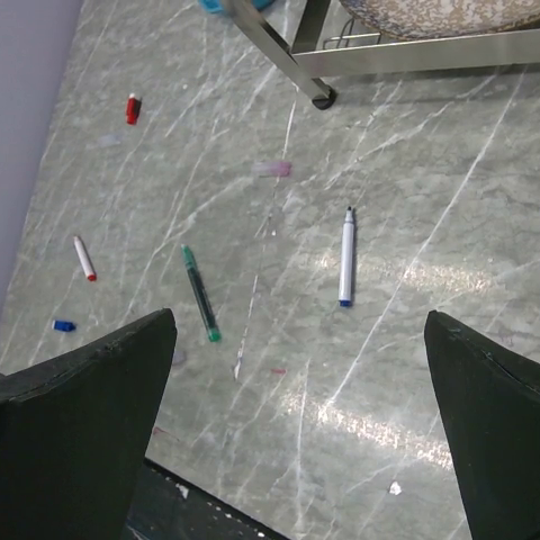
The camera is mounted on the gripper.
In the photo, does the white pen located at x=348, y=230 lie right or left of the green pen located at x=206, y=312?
right
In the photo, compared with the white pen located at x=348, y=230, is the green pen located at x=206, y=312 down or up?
down
